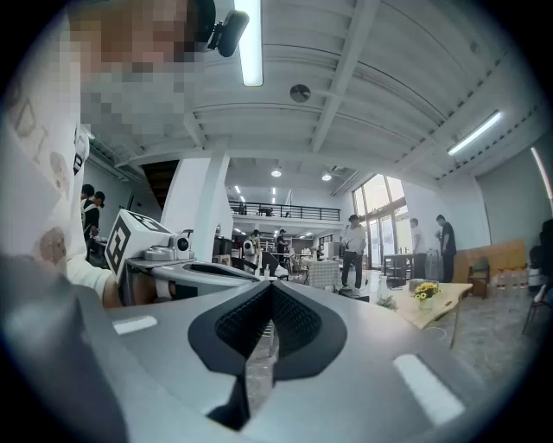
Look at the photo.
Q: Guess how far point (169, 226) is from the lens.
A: Maybe 75.7 inches.
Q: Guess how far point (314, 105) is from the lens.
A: Maybe 53.0 inches.
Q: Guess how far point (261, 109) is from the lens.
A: Maybe 58.3 inches.
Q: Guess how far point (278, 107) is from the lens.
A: Maybe 56.7 inches.
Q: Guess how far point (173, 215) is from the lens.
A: Maybe 78.0 inches.
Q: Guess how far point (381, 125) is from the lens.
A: Maybe 54.1 inches.
